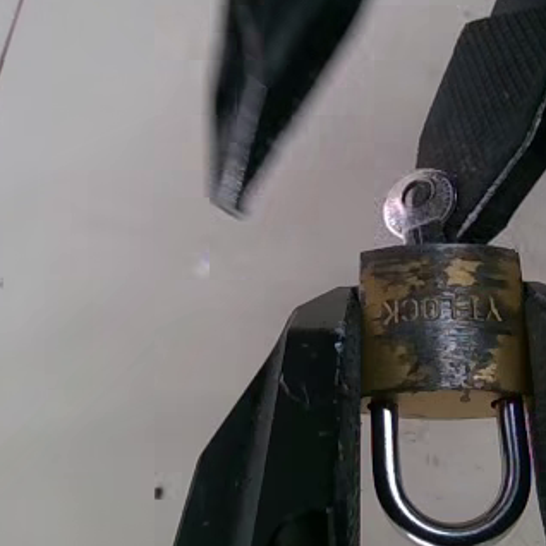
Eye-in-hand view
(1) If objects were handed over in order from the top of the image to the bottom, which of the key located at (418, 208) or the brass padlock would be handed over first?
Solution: the key
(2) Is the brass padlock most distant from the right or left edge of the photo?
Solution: left
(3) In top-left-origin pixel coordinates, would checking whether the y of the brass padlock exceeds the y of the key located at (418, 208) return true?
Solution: yes
